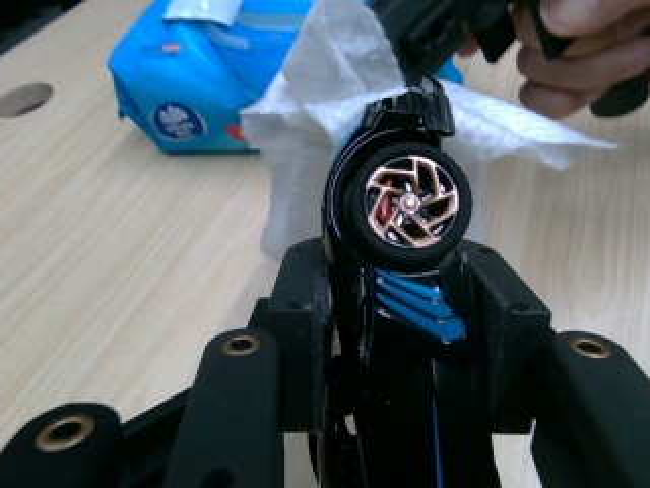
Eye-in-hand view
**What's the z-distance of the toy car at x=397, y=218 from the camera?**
around 3.3 in

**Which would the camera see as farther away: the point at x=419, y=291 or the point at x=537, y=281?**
the point at x=537, y=281

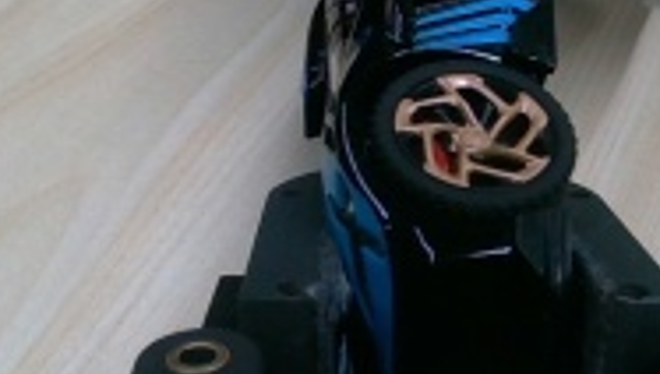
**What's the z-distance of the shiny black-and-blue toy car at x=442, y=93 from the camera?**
around 3.3 in

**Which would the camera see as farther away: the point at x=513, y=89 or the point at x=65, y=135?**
the point at x=65, y=135

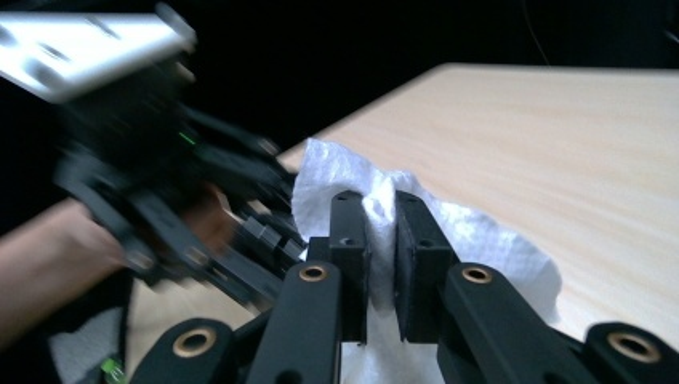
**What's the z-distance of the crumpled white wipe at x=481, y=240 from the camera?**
around 3.9 in

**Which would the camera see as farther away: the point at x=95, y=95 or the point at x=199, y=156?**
the point at x=199, y=156

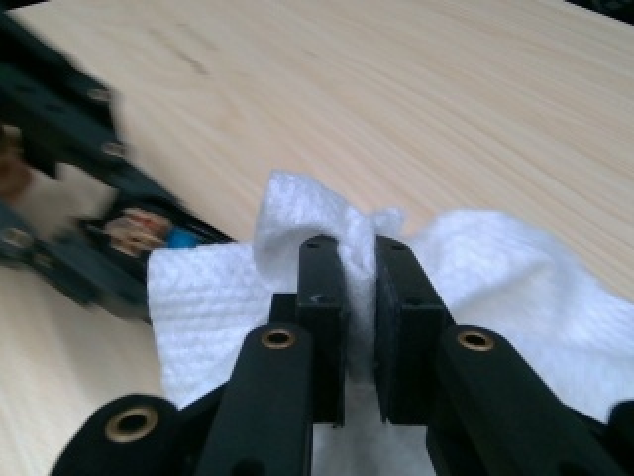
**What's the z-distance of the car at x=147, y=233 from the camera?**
around 5.5 in

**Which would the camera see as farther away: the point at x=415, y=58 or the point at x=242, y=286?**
the point at x=415, y=58

